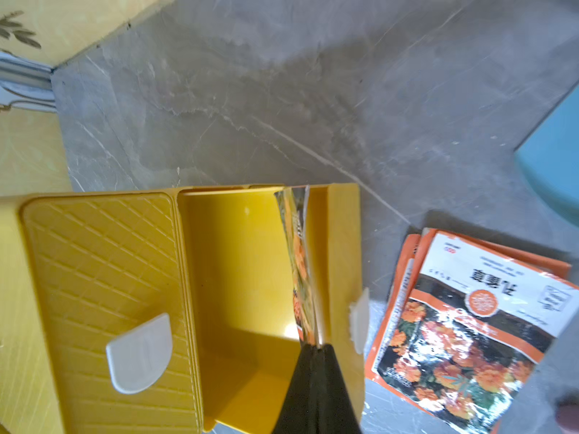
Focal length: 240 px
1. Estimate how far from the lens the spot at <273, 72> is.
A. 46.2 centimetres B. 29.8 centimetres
B
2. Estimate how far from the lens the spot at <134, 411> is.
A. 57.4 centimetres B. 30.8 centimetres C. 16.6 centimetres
C
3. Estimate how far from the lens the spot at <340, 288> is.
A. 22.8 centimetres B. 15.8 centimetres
B
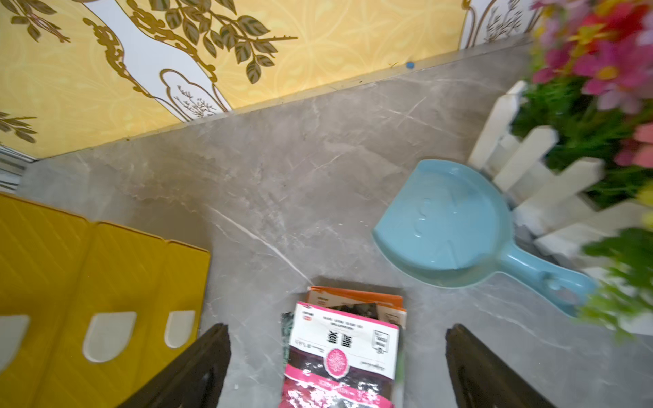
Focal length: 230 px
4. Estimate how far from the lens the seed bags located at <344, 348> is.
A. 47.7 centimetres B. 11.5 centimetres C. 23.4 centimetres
C
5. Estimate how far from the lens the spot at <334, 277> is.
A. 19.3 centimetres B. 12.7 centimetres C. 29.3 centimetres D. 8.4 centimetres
C
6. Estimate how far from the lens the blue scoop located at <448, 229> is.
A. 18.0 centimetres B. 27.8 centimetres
B
